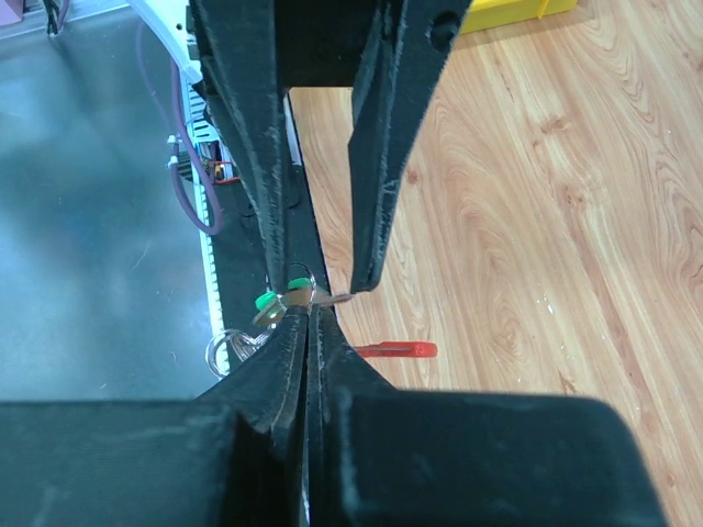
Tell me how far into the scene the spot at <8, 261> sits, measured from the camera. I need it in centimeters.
51.9 cm
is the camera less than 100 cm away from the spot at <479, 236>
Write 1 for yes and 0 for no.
1
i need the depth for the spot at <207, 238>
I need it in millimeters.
517 mm
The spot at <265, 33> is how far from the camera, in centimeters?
11.2 cm
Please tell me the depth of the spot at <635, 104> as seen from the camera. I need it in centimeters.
55.0 cm
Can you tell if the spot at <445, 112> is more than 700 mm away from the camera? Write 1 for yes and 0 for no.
0
